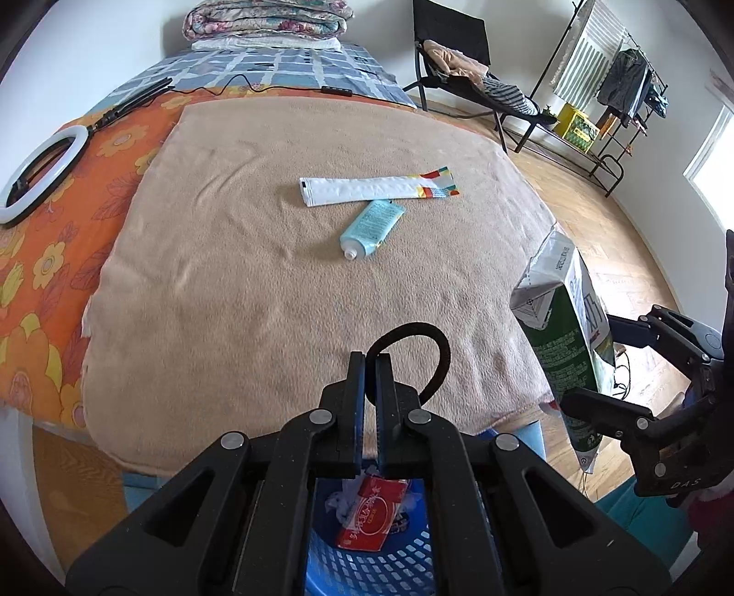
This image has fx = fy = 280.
(1) Which lies at a shorter distance from the camera: the point at x=291, y=106 or the point at x=163, y=353?
Solution: the point at x=163, y=353
(2) Estimate how far the point at x=291, y=106 lies from the point at x=442, y=70 in the physical scene. I need it in centimeters. Round it.
Solution: around 92 cm
(3) How far does the camera sit from the point at x=325, y=103 (centimeters)? Round it.
Solution: around 40 cm
(4) dist the point at x=325, y=103 to the point at x=260, y=314 (centimeters)? Round it.
Solution: around 39 cm
(5) For this image, determine the depth of the point at x=260, y=314. I need it in centimeters. Round it.
Solution: around 20 cm
